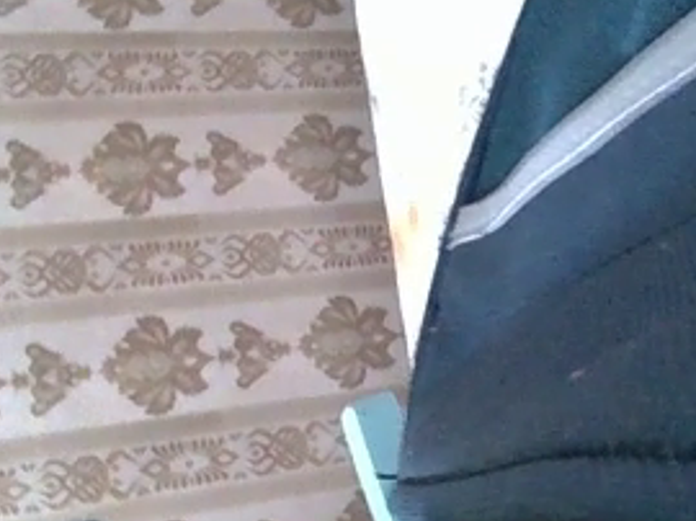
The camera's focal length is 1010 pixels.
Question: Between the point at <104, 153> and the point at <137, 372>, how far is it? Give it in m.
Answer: 0.157 meters.

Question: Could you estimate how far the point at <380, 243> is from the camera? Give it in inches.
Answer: 30.4 inches.

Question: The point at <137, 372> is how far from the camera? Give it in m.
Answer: 0.710 meters.

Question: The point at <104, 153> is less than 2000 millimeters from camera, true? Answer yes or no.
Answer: Yes.

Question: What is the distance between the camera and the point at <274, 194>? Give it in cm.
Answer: 76.1 centimeters.

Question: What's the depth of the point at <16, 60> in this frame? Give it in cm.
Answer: 73.8 centimeters.

